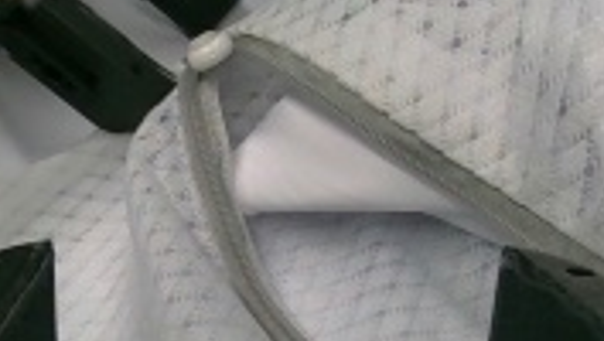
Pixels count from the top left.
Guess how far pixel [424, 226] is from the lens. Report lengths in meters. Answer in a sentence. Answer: It's 0.168 m away.
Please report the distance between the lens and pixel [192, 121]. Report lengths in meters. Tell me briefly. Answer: 0.171 m from the camera.
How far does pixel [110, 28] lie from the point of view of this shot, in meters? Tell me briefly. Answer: Roughly 0.178 m.
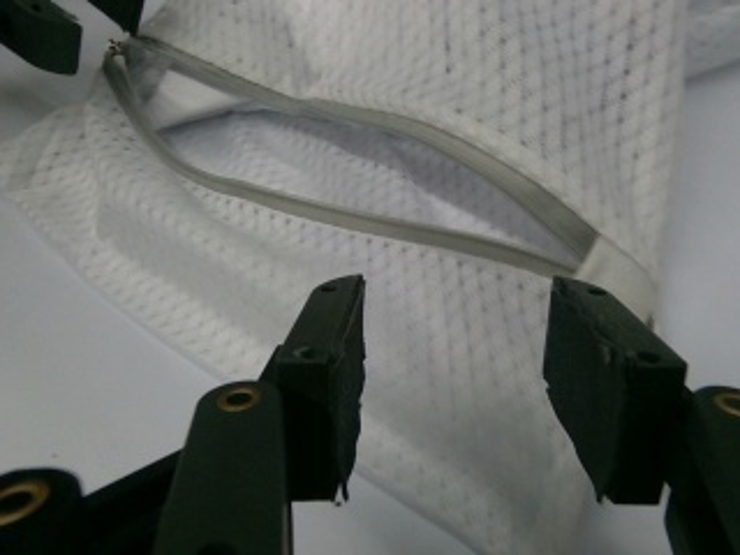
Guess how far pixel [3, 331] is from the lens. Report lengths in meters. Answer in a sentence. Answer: It's 0.194 m away.
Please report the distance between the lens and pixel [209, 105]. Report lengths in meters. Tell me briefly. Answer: 0.230 m from the camera.
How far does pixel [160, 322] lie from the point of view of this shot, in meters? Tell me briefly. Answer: Roughly 0.182 m.
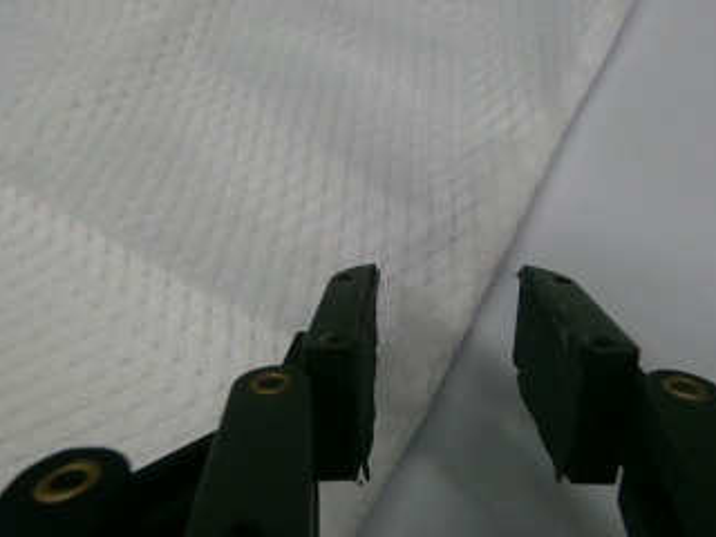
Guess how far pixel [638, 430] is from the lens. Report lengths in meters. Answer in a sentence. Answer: It's 0.062 m away.
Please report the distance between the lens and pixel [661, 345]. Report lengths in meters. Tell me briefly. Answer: 0.111 m from the camera.
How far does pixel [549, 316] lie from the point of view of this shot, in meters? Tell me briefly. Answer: Roughly 0.080 m.
